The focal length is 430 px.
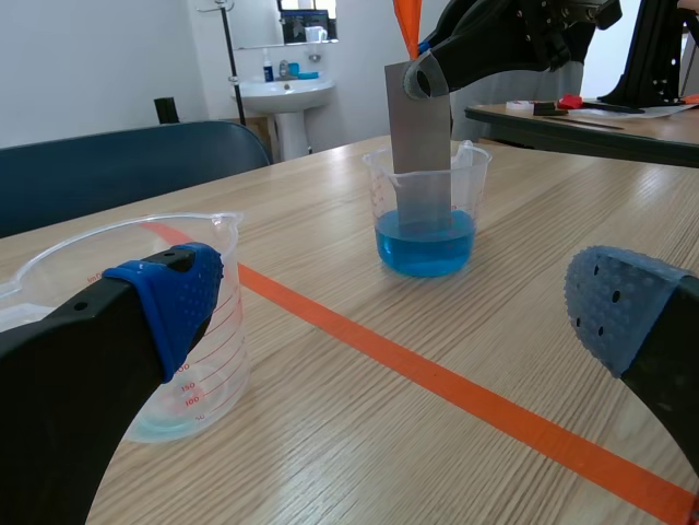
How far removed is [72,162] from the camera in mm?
581

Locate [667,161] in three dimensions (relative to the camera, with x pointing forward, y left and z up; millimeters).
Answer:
(630, -466, 161)

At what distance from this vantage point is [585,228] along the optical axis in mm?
403

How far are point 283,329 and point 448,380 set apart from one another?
0.111 meters

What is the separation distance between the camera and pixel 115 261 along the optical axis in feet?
0.724

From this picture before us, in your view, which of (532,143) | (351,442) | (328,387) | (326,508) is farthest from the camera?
(532,143)

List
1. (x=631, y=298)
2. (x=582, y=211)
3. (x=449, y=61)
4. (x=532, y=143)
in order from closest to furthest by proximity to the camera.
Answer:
(x=631, y=298) < (x=449, y=61) < (x=582, y=211) < (x=532, y=143)

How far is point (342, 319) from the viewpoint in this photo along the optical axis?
288 millimetres

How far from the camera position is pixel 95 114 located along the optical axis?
203.3 centimetres

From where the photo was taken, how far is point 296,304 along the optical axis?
309mm

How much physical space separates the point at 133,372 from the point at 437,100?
0.835 ft

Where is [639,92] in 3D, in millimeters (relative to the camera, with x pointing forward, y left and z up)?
(941, -634, 394)

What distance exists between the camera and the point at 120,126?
2.136m

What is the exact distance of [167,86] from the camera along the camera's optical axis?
2.281m

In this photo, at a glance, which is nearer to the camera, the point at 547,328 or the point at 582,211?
the point at 547,328

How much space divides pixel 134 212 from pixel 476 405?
0.467 meters

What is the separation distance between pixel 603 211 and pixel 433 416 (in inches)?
13.48

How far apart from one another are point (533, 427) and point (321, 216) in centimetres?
32.6

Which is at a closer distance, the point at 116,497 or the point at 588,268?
the point at 588,268

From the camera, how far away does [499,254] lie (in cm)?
36.4

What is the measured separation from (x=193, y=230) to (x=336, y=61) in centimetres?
250.9

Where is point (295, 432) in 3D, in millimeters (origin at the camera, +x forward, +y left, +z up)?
(205, 28, -78)

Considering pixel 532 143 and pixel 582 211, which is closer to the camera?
pixel 582 211
